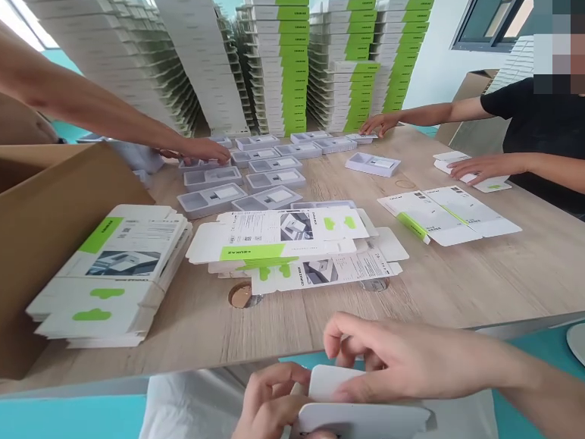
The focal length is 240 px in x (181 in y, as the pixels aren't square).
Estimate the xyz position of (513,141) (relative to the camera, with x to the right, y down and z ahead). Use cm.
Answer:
(75.5, -35.4, 75.3)

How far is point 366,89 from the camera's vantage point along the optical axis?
2.648 ft

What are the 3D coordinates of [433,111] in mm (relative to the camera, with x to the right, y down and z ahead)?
(510, -517, 814)

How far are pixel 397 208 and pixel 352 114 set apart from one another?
0.63 m

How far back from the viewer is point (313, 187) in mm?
604

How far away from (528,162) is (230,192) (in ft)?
2.27

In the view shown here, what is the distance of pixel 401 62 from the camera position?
80.4cm

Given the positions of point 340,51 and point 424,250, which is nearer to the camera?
point 424,250

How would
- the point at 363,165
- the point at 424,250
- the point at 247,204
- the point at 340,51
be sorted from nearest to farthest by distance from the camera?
the point at 424,250 → the point at 247,204 → the point at 363,165 → the point at 340,51

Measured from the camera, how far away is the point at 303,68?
2.342ft

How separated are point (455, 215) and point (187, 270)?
0.52 meters

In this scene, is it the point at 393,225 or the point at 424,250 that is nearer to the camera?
the point at 424,250

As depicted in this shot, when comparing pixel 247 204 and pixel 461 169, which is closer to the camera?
pixel 247 204

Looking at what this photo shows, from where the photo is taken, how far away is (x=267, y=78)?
720mm

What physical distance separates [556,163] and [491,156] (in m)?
0.12

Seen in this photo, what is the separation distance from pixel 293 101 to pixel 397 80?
0.43 meters

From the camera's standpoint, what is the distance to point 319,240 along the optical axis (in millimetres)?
342

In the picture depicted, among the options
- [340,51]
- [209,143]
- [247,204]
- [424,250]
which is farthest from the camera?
[340,51]

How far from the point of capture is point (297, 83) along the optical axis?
746 millimetres

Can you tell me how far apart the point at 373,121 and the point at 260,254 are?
75.9cm

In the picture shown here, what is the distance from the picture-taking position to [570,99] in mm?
550

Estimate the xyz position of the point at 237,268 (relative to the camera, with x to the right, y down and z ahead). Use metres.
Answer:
(-0.085, 0.101, 0.371)

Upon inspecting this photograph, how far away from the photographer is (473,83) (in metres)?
1.77
